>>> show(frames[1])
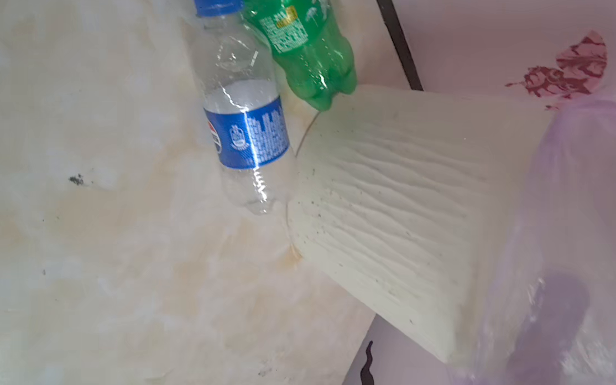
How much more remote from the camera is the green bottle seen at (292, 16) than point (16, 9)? 56 mm
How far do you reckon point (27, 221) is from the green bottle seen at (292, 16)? 204 mm
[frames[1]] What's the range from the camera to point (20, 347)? 253 mm
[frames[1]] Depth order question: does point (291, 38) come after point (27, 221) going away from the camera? yes
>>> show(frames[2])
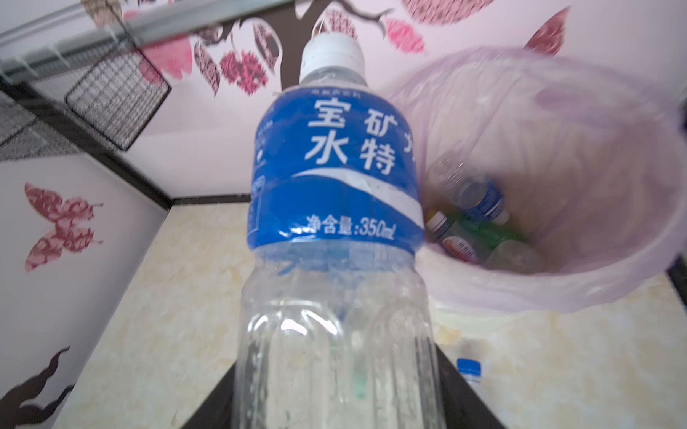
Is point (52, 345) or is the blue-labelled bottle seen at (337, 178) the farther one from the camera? point (52, 345)
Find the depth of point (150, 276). 668 mm
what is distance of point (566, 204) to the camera 333 mm
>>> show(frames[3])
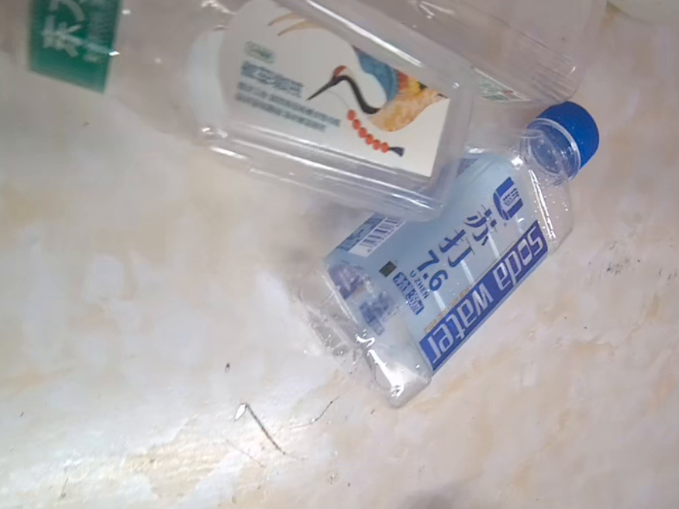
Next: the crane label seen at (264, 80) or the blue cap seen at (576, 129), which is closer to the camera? the crane label
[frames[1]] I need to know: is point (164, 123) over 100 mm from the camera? yes
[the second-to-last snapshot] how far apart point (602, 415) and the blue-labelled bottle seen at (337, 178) 513 mm
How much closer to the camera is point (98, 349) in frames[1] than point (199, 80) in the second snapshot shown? 187 mm
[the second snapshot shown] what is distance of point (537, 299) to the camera 184 mm
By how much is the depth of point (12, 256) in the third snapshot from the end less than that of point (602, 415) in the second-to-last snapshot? 117 mm
